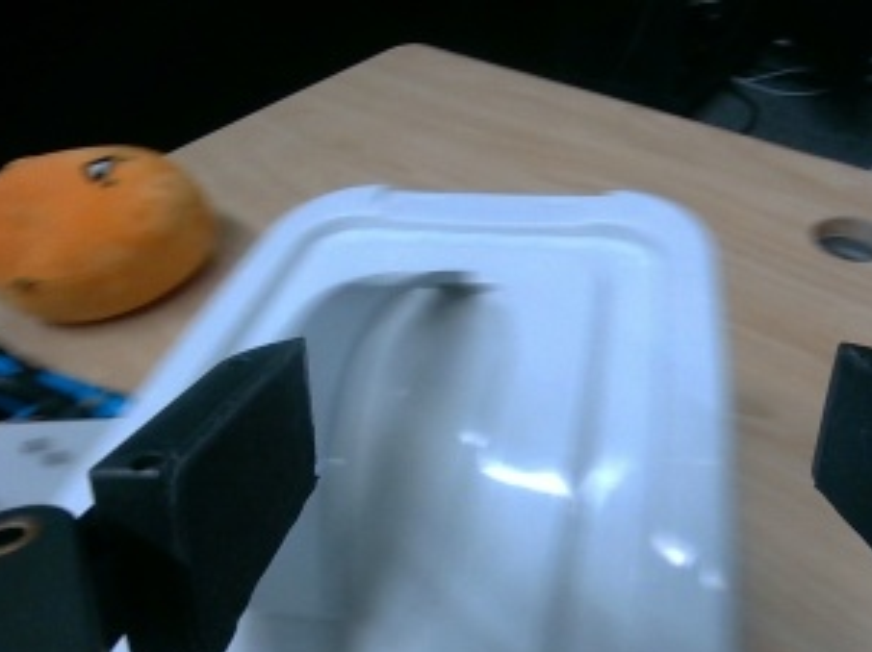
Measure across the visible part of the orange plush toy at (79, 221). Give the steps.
Physical size ≈ 11.7 cm
Opposite edges: (79, 151), (79, 321)
Size in pixels = 321 - 151 = 170 px
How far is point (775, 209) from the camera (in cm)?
44.1
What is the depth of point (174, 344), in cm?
40.6
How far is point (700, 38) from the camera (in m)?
1.852
